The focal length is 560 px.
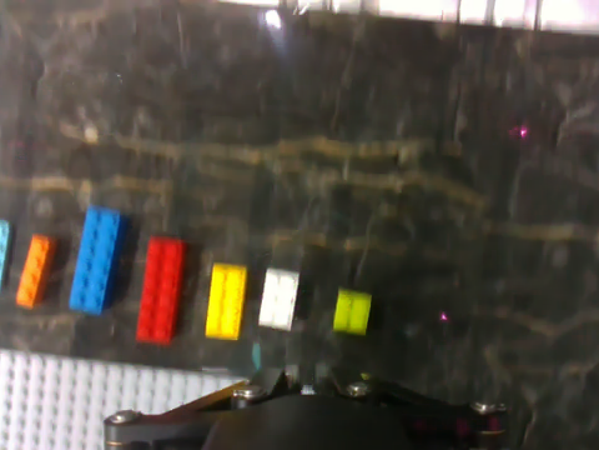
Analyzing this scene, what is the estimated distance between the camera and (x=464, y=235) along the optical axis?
0.278 meters

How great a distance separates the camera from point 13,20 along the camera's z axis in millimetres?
280

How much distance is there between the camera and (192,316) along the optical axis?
28.5cm

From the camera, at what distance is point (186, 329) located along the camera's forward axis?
0.938 ft

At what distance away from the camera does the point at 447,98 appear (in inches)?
10.79

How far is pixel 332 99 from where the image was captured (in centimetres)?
27.6

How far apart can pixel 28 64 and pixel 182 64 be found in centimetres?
7.6

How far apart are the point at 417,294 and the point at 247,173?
104 mm

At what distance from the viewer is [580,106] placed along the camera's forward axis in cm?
27.2

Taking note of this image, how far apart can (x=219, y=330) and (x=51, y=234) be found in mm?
97

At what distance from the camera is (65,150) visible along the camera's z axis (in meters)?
0.282

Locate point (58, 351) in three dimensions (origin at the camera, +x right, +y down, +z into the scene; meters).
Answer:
(-0.121, 0.064, 0.289)

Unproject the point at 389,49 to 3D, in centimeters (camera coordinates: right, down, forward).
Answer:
(4.4, -8.6, 27.3)

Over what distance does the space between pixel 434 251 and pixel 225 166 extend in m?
0.113

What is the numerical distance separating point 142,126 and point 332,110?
0.308ft

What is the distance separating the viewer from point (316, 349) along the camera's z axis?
285 millimetres

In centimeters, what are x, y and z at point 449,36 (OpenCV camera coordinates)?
(7.3, -9.1, 27.2)

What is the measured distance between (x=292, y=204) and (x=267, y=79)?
6.2 cm
